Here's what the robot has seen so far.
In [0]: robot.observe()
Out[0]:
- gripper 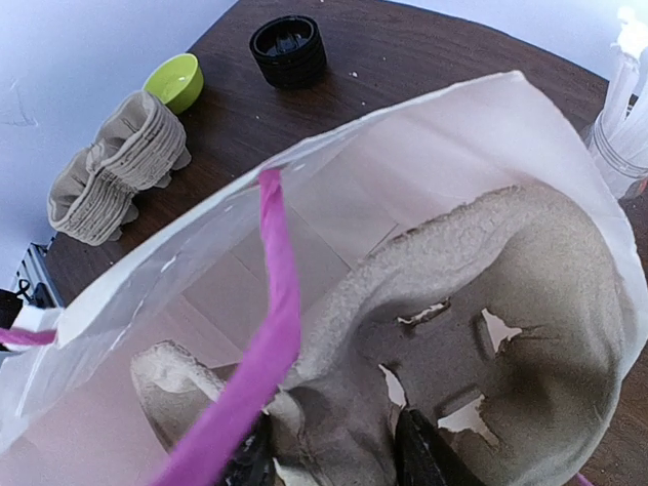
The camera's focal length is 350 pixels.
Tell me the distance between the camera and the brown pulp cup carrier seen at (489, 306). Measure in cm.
10.9 cm
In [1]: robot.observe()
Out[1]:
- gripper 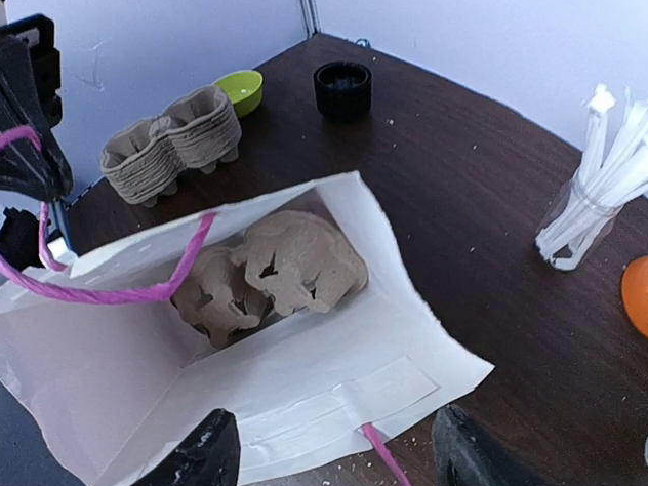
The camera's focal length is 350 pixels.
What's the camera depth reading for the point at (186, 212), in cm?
49.4 cm
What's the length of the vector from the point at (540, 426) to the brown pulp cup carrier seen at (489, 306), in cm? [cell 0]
5.0 cm
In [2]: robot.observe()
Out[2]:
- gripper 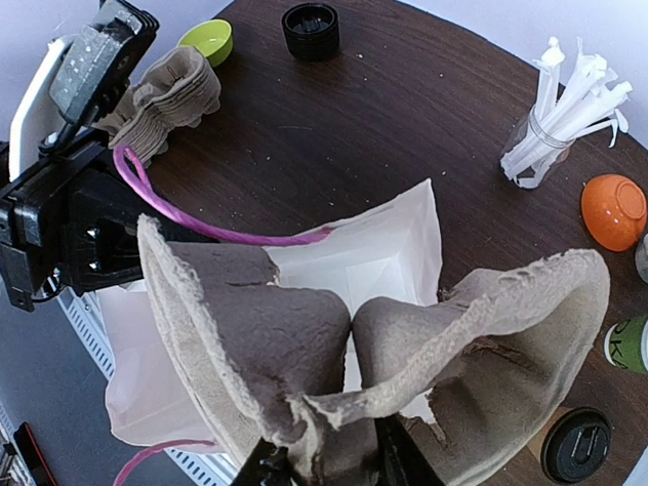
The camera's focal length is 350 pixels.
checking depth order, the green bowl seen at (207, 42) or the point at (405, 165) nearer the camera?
the point at (405, 165)
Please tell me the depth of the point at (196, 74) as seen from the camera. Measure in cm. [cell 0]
45.3 cm
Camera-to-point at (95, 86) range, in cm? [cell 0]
50.7 cm
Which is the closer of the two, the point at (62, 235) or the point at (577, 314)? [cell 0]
the point at (577, 314)
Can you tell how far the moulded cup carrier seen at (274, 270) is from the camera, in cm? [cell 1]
30.2 cm
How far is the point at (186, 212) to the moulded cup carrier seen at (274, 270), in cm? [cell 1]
26.2 cm
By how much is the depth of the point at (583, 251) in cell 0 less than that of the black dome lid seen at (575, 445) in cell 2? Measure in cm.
16.0 cm
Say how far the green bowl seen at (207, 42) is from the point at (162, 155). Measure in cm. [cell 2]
24.2 cm
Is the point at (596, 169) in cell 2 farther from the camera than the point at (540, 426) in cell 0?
yes
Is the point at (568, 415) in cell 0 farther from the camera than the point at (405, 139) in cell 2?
no
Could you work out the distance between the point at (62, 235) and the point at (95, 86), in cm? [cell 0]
28.0 cm
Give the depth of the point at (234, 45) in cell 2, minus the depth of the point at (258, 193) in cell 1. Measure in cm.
9.1 cm
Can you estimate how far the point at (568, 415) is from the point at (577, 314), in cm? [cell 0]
3.8 cm
